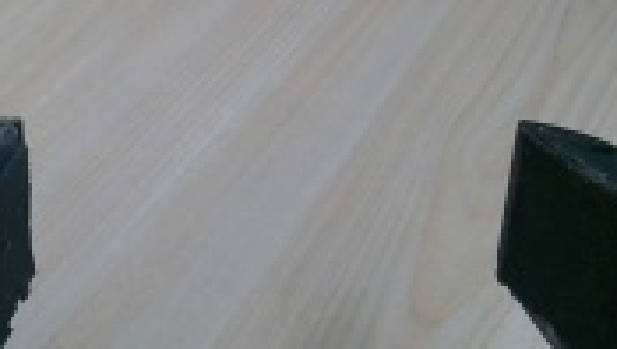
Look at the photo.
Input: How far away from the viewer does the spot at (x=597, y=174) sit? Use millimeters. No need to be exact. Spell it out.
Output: ninety millimetres
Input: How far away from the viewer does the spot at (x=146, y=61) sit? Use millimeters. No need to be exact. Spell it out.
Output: two hundred twenty-four millimetres
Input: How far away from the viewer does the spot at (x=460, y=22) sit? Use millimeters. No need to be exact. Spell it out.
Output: two hundred fifty-six millimetres
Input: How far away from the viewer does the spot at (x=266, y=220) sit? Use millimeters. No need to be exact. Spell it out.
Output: one hundred ninety-seven millimetres
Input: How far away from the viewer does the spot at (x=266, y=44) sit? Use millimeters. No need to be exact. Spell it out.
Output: two hundred thirty-six millimetres
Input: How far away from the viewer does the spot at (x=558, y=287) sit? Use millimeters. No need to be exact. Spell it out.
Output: ninety-six millimetres
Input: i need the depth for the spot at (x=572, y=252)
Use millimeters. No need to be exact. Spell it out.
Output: ninety-three millimetres
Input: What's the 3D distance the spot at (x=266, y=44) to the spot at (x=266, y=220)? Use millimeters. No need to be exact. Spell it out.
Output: sixty-five millimetres
